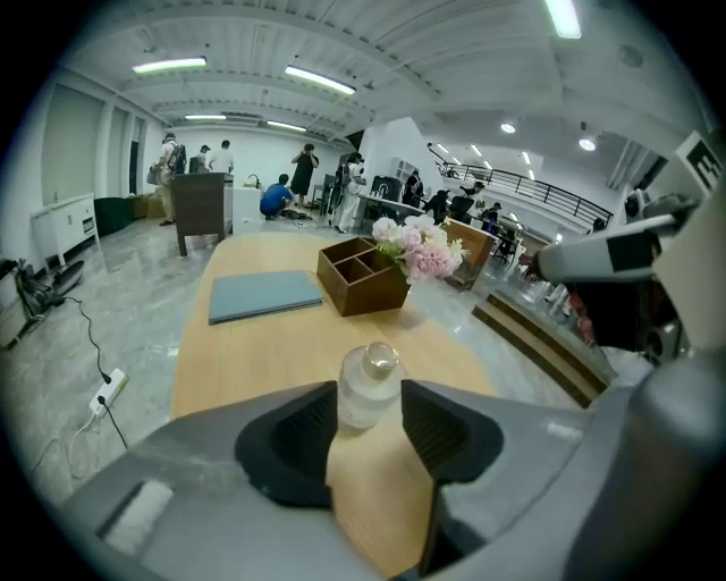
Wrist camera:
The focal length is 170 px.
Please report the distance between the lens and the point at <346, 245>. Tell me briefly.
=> Estimated at 0.442 m.
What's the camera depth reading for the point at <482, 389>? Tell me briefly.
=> It's roughly 0.238 m from the lens.
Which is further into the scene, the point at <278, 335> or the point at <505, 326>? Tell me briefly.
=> It would be the point at <505, 326>.
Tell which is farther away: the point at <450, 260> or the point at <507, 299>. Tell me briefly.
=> The point at <507, 299> is farther.
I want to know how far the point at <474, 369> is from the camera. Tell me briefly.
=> Close to 0.277 m.
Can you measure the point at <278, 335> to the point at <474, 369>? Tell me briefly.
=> That's roughly 0.352 m.
